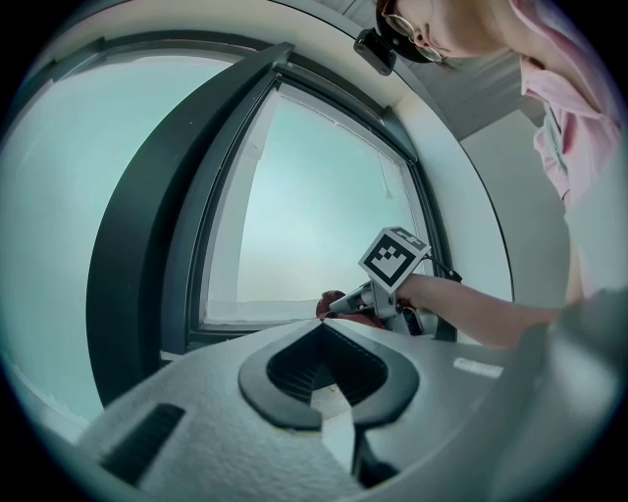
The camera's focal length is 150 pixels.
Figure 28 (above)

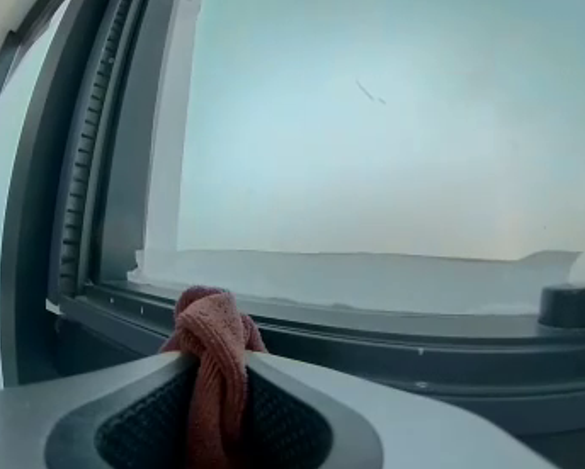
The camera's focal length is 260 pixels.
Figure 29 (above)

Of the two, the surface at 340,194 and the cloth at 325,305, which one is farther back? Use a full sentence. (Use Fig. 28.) Of the surface at 340,194 and the cloth at 325,305, the more remote from the camera is the surface at 340,194.
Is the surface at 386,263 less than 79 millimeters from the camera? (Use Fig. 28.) no
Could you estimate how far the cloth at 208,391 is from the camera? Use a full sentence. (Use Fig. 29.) As far as I can tell, the cloth at 208,391 is 81 millimeters from the camera.
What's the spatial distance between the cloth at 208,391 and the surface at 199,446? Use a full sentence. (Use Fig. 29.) The actual distance between the cloth at 208,391 and the surface at 199,446 is close to 24 millimeters.
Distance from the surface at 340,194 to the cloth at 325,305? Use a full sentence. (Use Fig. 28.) The straight-line distance between the cloth at 325,305 and the surface at 340,194 is 306 millimeters.
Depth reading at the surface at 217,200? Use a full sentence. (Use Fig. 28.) The distance between the lens and the surface at 217,200 is 197 millimeters.
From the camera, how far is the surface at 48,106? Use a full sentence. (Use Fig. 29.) The distance from the camera to the surface at 48,106 is 162 millimeters.
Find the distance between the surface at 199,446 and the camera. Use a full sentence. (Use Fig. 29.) Measured from the camera, the surface at 199,446 is 78 millimeters away.
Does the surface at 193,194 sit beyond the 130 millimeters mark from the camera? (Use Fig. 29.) yes
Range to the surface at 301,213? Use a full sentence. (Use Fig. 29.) As far as I can tell, the surface at 301,213 is 196 millimeters from the camera.
